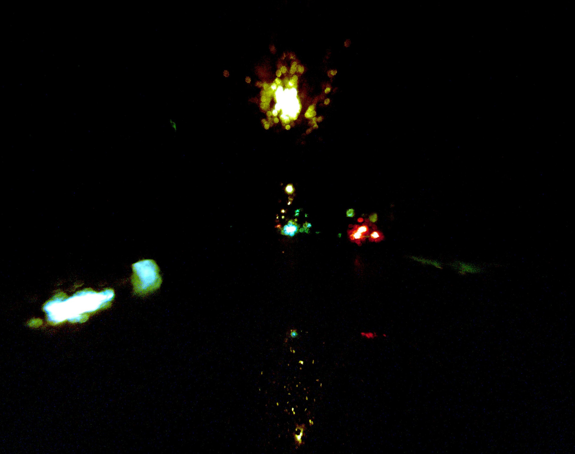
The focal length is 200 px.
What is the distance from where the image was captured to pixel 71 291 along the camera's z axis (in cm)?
253

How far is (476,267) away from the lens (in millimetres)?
4809

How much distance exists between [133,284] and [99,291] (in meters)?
1.43

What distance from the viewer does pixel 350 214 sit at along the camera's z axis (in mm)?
24778

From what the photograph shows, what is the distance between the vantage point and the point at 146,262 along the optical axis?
3.95 m

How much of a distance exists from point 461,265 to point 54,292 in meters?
7.95

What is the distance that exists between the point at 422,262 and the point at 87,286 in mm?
8007

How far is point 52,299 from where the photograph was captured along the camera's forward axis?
7.43 feet

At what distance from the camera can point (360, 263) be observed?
873cm

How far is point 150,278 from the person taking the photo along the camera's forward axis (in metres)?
4.04

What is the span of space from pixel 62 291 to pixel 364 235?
13.4 metres

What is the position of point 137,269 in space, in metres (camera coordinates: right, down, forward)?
(-2.92, 0.77, 3.89)

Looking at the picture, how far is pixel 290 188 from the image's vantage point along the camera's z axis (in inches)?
1488

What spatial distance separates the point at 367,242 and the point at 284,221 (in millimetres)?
28569

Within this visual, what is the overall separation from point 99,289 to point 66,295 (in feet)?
1.44

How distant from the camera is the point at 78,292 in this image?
2.55m

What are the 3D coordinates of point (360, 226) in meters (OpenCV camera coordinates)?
(8.36, -0.30, 23.50)

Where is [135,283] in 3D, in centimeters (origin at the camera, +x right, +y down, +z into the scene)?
(-304, 108, 400)
